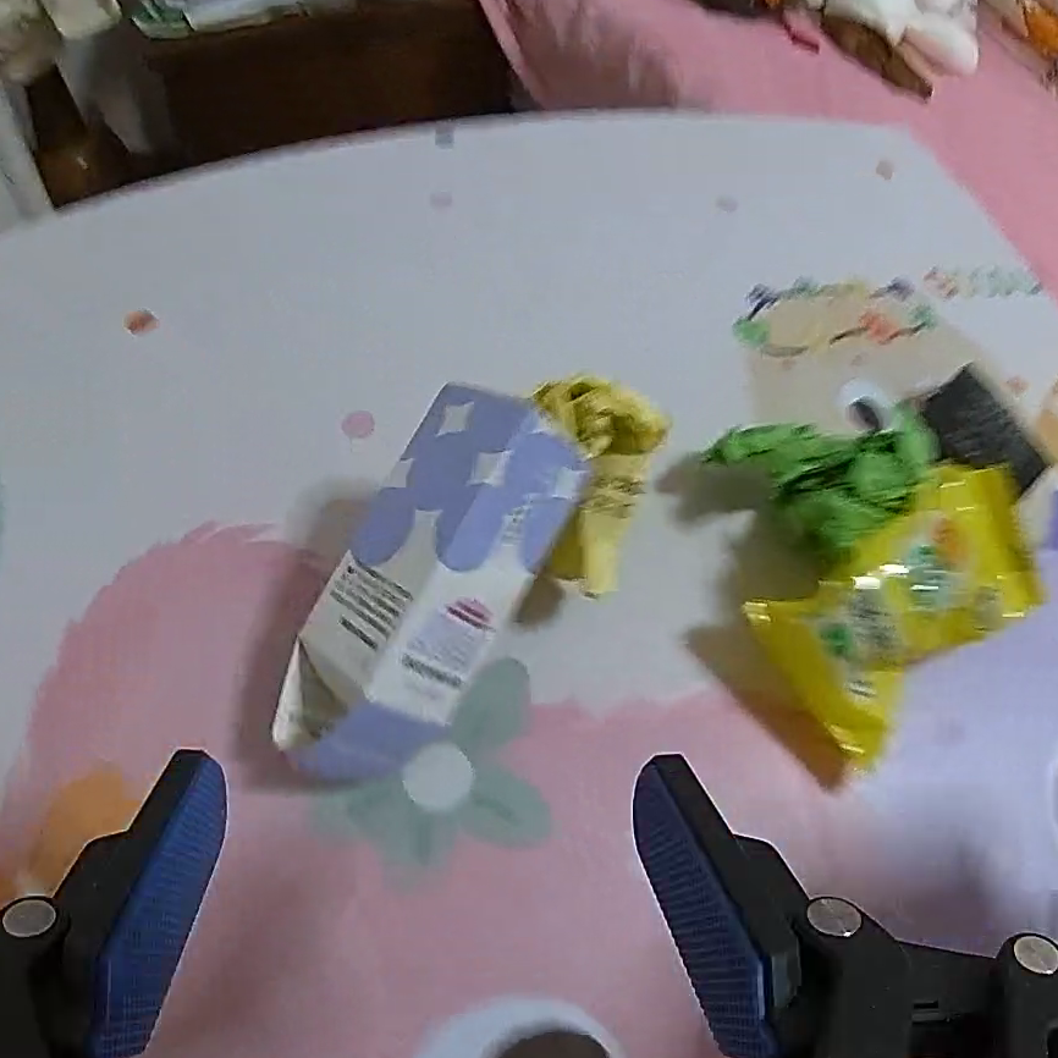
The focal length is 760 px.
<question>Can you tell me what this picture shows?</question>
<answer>A two-fingered gripper is over a colorful patterned surface scattered with a carton and several crumpled wrappers.</answer>
<question>If you measured the lilac-and-white carton at column 434, row 589 with a tape, what would you get along its longest side? Roughly is fine.</question>
<answer>124 mm</answer>
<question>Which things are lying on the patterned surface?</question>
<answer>A carton, yellow and green wrappers, and a dark rectangular object.</answer>
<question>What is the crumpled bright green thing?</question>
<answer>It looks like a scrunched-up wrapper.</answer>
